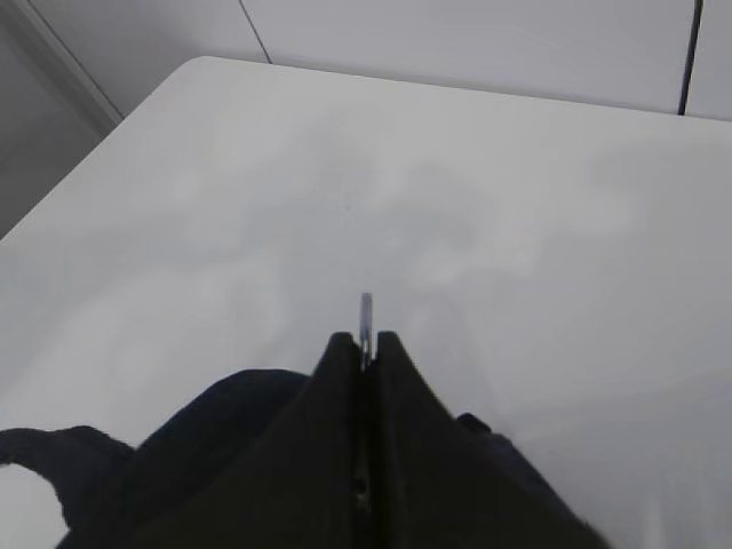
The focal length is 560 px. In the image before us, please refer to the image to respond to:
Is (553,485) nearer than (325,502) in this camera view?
No

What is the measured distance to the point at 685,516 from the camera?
241 mm

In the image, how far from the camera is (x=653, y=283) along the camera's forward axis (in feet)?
1.016

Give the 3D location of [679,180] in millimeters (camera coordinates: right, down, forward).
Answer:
(188, -45, 343)

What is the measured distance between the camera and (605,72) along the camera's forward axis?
1.252 ft

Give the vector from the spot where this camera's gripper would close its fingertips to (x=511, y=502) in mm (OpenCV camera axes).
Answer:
(17, 2, -58)

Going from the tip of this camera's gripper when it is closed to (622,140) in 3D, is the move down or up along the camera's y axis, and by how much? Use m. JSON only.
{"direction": "up", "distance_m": 0.101}

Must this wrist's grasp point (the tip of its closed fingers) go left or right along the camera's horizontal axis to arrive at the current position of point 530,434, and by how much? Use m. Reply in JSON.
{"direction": "right", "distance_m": 0.082}

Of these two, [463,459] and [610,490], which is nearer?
[463,459]

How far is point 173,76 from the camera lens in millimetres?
653

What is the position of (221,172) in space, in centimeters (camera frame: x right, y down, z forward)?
(-13.3, -7.4, 50.8)

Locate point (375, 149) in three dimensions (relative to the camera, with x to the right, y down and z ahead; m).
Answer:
(0.006, -0.085, 0.456)

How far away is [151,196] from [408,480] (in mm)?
505

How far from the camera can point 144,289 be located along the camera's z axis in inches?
17.60

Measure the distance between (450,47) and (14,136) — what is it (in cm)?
78.7

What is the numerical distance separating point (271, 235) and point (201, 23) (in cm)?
31.1

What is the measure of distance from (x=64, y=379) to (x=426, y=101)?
353 millimetres

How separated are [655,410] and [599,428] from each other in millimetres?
27

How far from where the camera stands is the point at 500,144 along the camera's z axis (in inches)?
16.20

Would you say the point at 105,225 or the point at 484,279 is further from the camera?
the point at 105,225

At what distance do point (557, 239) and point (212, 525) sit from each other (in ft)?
1.048

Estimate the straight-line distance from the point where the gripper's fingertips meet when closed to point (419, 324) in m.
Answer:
0.226

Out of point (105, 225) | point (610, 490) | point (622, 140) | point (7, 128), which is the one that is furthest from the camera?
point (7, 128)

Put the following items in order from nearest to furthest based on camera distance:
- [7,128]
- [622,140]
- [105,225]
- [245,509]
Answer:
[245,509] → [622,140] → [105,225] → [7,128]

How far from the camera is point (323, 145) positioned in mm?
481

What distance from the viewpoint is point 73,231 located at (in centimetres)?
53.0

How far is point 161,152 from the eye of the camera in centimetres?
56.3
